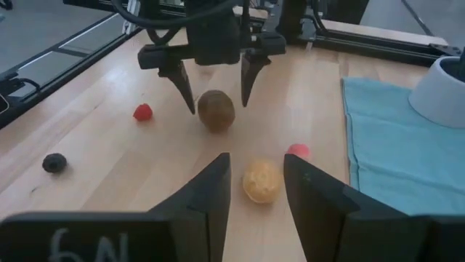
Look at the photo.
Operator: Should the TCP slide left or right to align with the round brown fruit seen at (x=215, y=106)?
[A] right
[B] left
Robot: B
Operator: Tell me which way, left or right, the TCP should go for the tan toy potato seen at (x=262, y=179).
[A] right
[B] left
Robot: A
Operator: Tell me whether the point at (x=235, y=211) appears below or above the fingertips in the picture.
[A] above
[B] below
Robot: B
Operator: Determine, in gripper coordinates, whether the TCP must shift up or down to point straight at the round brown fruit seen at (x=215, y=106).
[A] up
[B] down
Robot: B
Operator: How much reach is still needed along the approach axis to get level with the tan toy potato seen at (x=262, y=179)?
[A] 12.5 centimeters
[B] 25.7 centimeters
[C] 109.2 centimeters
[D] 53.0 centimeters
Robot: A
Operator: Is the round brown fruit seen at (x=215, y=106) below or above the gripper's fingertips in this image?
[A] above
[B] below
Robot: A
